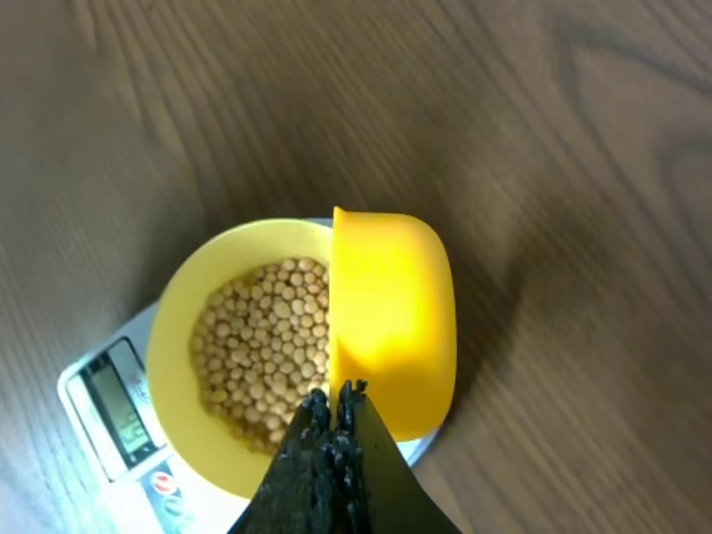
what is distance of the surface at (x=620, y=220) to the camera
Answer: Roughly 27.8 cm.
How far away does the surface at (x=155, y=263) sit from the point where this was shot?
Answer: Roughly 30.4 cm.
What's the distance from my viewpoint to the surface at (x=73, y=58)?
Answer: Roughly 33.7 cm.
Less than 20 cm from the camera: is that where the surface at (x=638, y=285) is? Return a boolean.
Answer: False
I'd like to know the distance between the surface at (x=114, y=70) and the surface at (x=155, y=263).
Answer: Roughly 14.8 cm.
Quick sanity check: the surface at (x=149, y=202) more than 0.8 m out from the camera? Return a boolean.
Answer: False
